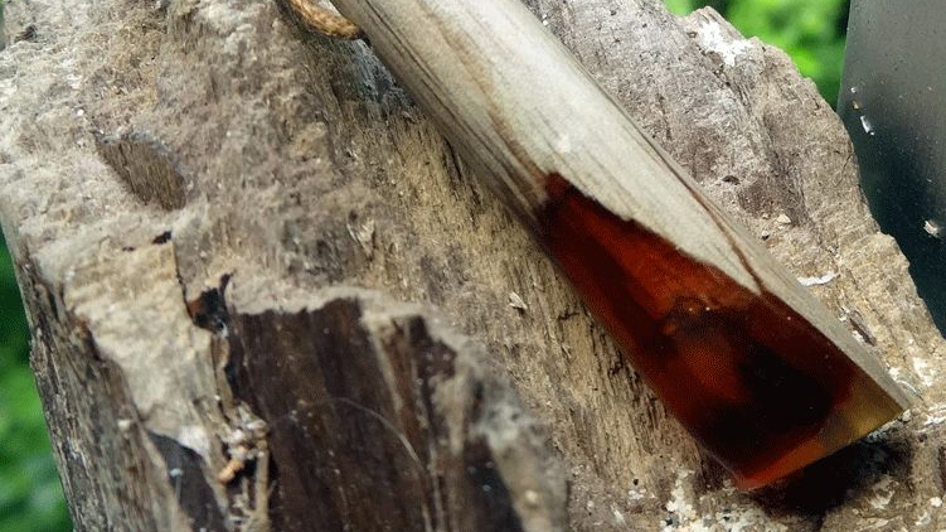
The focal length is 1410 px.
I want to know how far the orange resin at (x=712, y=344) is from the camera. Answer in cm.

9.5 centimeters

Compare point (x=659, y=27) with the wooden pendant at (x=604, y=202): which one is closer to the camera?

The wooden pendant at (x=604, y=202)

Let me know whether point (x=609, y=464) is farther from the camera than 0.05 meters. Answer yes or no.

Yes

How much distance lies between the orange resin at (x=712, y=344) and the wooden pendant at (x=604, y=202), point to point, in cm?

1.2 centimeters

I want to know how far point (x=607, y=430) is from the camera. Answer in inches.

4.0 inches

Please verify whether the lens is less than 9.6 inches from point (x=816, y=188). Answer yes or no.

Yes

